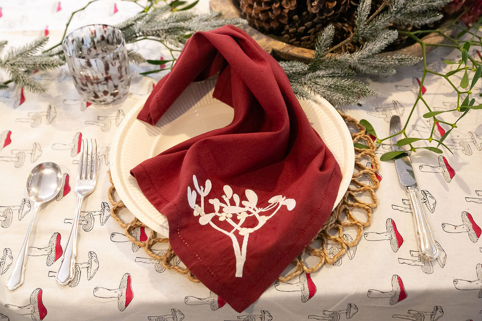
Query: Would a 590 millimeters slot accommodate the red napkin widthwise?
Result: Yes
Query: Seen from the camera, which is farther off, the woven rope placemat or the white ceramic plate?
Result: The white ceramic plate
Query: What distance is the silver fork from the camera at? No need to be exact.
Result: Approximately 540 millimeters
